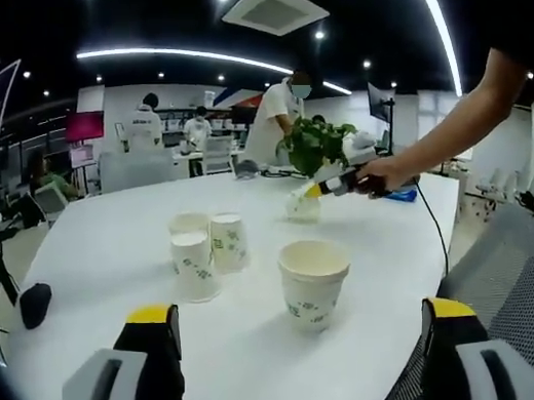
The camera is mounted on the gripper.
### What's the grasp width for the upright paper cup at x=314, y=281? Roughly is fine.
6 cm

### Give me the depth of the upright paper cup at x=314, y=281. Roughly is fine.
19 cm

